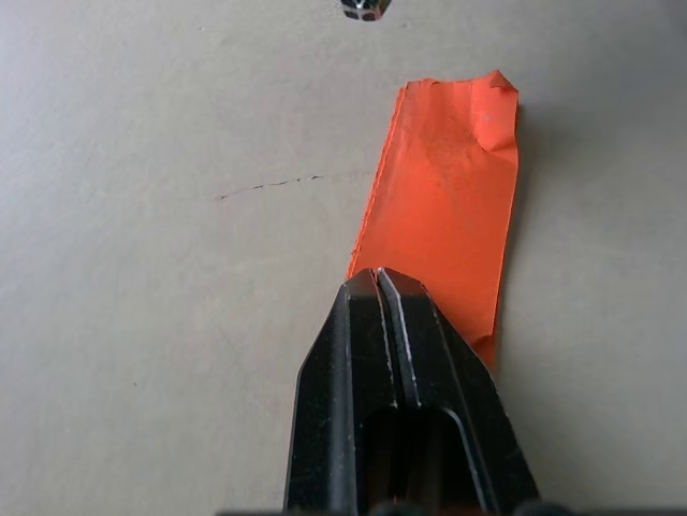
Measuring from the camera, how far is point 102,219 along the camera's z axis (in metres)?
0.126

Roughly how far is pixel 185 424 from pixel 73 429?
27 mm

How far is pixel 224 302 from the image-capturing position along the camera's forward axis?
0.358 ft

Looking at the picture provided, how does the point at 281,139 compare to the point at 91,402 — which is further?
the point at 281,139

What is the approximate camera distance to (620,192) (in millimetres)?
113

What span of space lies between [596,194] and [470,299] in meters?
0.048

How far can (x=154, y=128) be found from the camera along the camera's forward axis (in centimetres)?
14.2

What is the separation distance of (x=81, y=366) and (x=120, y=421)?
0.019 meters

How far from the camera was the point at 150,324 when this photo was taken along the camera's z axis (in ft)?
0.355

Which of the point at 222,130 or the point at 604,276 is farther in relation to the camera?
the point at 222,130

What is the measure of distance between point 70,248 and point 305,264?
0.070m

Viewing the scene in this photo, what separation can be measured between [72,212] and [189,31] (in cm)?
8.7

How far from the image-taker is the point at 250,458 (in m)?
0.091

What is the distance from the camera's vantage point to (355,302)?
0.080 metres

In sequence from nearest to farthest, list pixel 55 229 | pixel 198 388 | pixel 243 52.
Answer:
pixel 198 388, pixel 55 229, pixel 243 52

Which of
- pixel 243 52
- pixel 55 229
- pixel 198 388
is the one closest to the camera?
pixel 198 388

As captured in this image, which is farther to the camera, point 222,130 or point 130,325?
point 222,130

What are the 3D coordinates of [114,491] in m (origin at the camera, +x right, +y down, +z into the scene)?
(-0.049, 0.050, 0.090)

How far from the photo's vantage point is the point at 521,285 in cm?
10.3

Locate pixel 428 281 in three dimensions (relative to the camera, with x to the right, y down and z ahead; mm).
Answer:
(21, 6, 105)

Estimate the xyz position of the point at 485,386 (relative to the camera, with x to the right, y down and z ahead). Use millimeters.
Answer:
(21, 19, 63)

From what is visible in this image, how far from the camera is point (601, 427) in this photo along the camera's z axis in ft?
0.283
